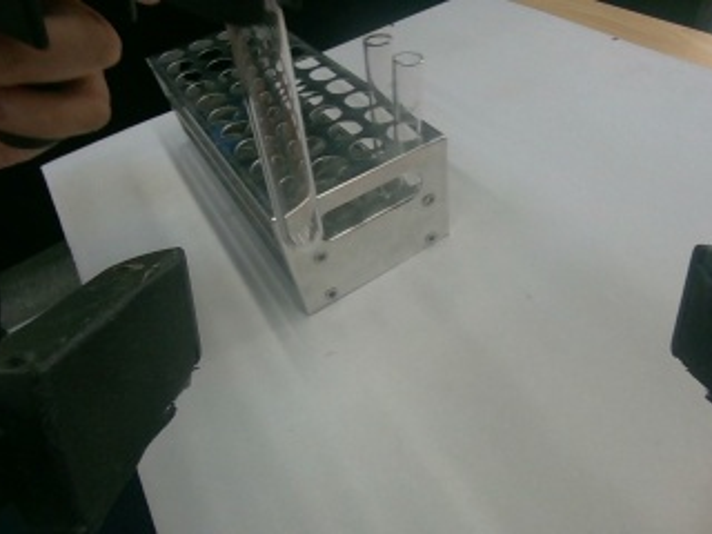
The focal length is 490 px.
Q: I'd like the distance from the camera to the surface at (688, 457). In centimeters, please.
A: 19.1 cm
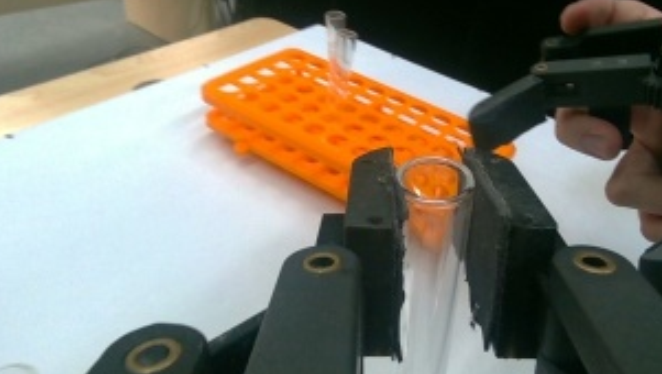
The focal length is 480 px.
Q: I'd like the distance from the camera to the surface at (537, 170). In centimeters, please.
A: 43.6 cm
